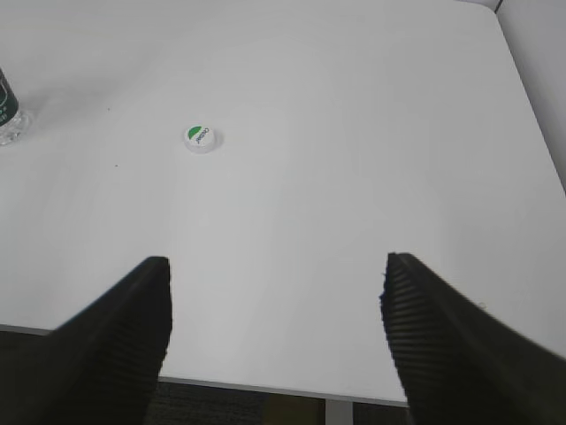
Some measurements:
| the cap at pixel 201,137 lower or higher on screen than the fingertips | higher |
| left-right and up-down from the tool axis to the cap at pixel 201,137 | 3in to the left; 2in down |
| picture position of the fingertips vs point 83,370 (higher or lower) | higher |
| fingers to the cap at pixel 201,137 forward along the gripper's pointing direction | 13in |
